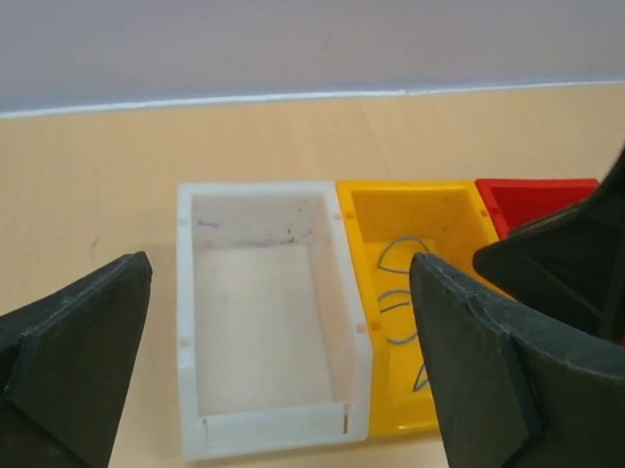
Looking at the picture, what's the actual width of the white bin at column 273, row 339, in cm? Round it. Best guess: 12 cm.
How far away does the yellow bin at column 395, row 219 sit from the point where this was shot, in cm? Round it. The yellow bin at column 395, row 219 sits about 44 cm away.
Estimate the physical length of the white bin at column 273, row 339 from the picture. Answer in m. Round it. I'd guess 0.18 m.
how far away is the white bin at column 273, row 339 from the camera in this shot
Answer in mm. The depth is 403 mm.
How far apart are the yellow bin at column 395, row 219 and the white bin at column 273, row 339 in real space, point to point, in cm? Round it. approx 14 cm
